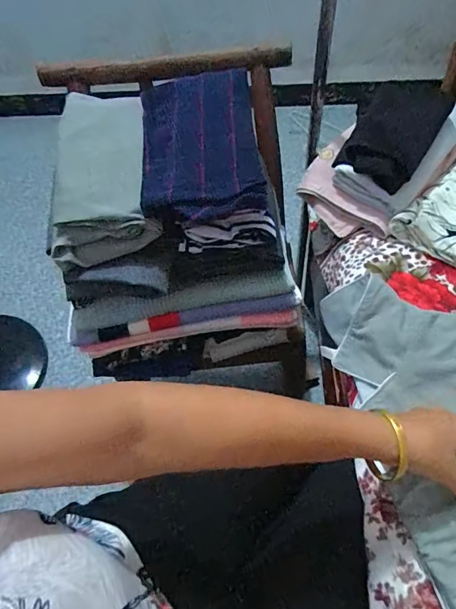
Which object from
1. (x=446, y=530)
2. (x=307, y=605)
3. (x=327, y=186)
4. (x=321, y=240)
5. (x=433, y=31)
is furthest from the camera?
(x=433, y=31)

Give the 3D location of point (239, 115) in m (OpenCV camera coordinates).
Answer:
(0.018, -0.251, 0.530)

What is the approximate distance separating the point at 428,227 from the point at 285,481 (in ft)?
1.270

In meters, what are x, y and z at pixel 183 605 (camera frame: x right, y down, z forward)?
(-0.038, 0.272, 0.378)

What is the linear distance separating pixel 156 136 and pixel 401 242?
370 mm

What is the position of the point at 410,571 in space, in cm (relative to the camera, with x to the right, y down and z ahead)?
(16.9, 24.5, 36.5)

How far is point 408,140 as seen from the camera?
53.4 centimetres

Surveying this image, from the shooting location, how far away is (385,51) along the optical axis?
1.439 metres

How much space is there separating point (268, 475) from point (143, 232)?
330 millimetres

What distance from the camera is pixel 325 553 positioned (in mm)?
427

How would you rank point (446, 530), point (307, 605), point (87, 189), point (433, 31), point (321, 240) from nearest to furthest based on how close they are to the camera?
point (446, 530)
point (307, 605)
point (87, 189)
point (321, 240)
point (433, 31)

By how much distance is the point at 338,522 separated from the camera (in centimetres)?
43.4

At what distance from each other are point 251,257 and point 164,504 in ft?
1.036

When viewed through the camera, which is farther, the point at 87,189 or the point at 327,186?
the point at 327,186

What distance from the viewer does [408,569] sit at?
0.367 meters

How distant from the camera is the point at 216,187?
0.501 meters

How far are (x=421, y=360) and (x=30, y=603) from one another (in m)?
0.402

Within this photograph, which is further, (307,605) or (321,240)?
(321,240)

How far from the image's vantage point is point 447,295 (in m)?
0.502

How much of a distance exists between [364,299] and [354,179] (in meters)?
0.192

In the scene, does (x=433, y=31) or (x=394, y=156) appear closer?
(x=394, y=156)

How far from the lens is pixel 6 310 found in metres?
1.121

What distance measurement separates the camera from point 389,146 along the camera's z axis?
0.529 m
